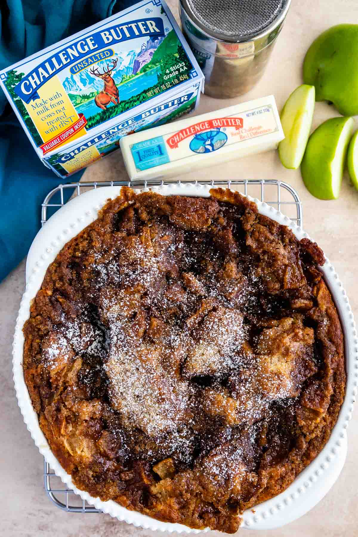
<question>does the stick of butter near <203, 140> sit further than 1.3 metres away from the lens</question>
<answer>no</answer>
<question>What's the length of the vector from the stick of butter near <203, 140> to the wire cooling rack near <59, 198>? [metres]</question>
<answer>Roughly 0.123 metres.</answer>
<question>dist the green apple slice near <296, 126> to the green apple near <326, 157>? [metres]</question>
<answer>Best guess: 0.035 metres.</answer>
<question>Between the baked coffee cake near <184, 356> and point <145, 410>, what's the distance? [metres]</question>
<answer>Straight line: 0.043 metres.</answer>
